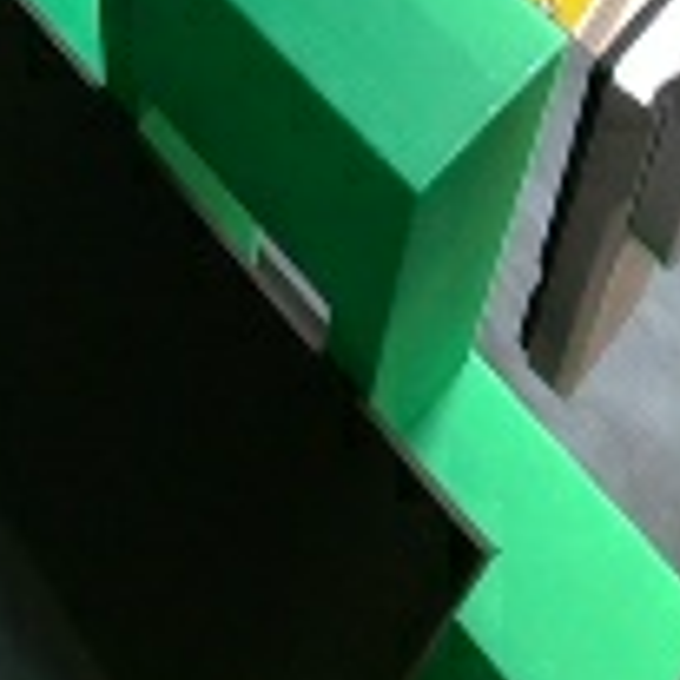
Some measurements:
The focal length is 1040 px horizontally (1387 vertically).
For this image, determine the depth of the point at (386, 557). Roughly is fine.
Its depth is about 14 cm.
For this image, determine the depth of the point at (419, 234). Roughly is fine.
Its depth is about 13 cm.
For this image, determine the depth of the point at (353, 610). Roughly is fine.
Its depth is about 14 cm.
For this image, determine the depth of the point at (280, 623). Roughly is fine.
Its depth is about 14 cm.
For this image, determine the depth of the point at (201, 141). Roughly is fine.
Its depth is about 15 cm.
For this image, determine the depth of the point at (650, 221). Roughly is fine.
Its depth is about 11 cm.
